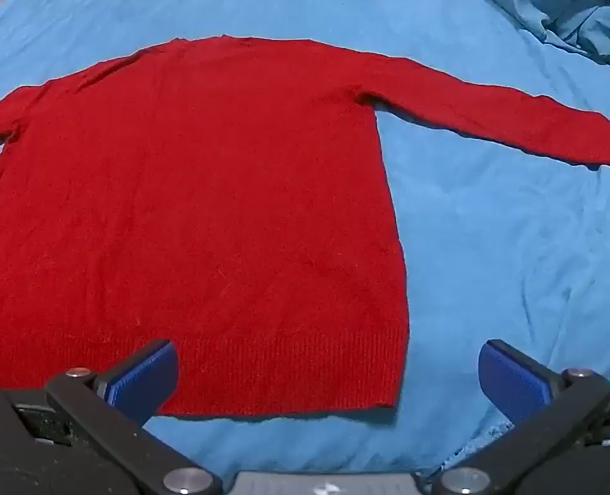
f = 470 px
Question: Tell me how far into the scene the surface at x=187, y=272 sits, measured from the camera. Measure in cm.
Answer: Depth: 36.8 centimeters.

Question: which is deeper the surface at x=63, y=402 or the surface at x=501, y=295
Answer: Looks like the surface at x=501, y=295.

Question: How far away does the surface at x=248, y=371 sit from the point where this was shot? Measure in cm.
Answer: The depth is 31.5 centimeters.

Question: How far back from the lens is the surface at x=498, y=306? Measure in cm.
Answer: I'd estimate 34.8 centimeters.

